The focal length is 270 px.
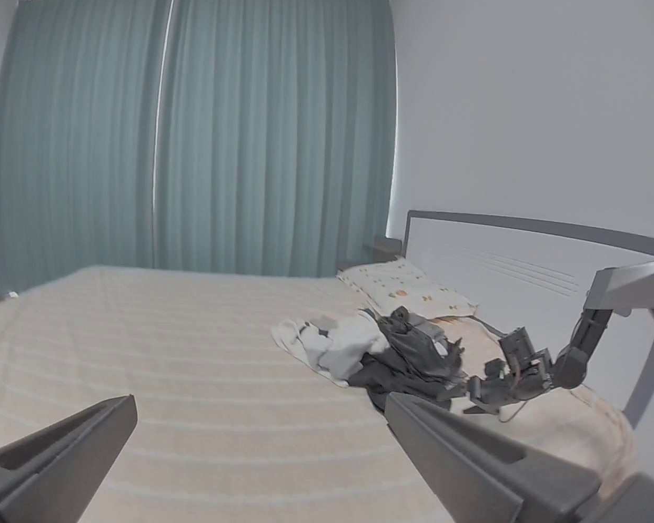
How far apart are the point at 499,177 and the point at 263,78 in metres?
1.59

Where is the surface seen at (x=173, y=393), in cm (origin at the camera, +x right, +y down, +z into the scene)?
(-32.0, 29.4, 49.1)

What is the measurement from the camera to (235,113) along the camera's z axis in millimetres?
1671

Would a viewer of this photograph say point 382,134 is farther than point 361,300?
Yes

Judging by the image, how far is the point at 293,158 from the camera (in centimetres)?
183.9

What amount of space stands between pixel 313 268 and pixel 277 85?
1348 millimetres

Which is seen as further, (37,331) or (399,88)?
(399,88)

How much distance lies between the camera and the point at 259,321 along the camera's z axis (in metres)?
0.96

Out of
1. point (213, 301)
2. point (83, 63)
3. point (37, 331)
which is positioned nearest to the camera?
point (37, 331)

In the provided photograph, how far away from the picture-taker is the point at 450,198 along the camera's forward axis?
1392 mm

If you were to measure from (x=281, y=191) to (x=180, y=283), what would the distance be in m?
0.95

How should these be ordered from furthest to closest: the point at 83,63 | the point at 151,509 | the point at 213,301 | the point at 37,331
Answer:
the point at 83,63
the point at 213,301
the point at 37,331
the point at 151,509

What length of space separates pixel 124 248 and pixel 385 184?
6.589 feet

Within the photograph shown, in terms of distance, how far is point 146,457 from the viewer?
317 mm

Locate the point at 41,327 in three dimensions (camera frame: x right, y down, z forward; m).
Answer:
(-0.903, 0.219, 0.558)

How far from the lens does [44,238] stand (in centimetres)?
140.9

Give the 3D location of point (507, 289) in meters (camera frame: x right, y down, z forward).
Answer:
(0.702, 0.101, 0.992)

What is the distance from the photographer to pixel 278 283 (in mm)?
1494

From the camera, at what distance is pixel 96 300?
0.87 metres

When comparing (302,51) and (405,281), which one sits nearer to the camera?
(405,281)

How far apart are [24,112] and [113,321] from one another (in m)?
2.23

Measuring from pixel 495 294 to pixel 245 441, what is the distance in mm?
1051

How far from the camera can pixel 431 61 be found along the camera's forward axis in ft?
4.75
